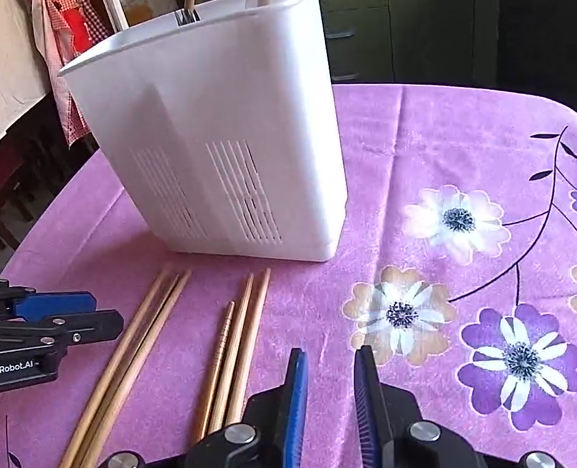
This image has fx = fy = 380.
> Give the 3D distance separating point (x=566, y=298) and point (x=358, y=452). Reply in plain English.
Estimated: 14.9 cm.
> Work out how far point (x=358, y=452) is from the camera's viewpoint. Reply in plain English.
Somewhere near 15.2 cm.
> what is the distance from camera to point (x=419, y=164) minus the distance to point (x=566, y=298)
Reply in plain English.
My estimate is 11.1 cm.
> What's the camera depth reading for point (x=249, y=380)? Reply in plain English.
I'd estimate 19.3 cm.
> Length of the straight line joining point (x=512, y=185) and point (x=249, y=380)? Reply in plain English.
Just about 23.1 cm.
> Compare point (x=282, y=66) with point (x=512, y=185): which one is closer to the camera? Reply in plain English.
Point (x=282, y=66) is nearer the lens.
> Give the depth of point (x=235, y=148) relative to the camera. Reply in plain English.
About 18.2 cm.
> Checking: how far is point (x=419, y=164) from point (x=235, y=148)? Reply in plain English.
Around 16.8 cm, point to point.
